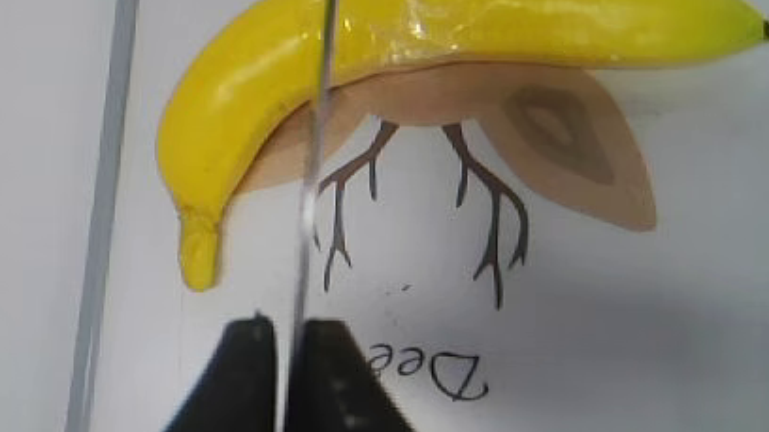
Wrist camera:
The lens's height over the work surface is 11.7 inches.
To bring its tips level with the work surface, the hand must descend 6.9 inches.
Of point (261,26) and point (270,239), point (261,26) is higher.
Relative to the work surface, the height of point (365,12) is 1.4 inches.
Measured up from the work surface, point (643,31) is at 1.2 inches.
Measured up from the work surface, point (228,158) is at 1.0 inches.
